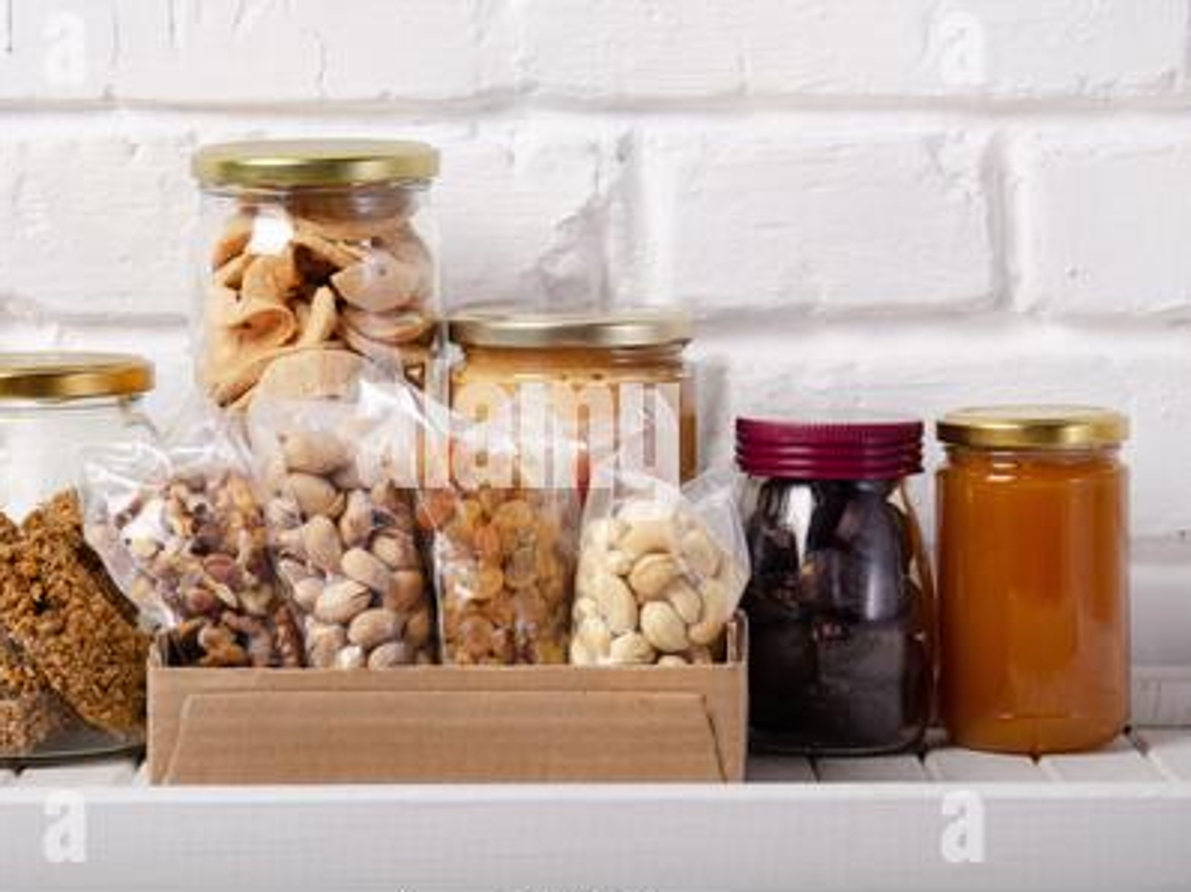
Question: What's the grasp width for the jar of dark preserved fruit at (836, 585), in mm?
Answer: Roughly 63 mm

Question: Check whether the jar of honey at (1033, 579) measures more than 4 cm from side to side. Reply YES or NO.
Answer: YES

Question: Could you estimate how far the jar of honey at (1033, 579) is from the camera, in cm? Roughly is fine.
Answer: Roughly 131 cm

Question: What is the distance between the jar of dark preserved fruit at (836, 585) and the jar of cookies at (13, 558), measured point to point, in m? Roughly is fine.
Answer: Roughly 0.28 m

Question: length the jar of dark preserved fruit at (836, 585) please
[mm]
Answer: Roughly 112 mm

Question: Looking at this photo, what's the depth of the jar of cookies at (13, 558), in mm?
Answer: Roughly 1309 mm

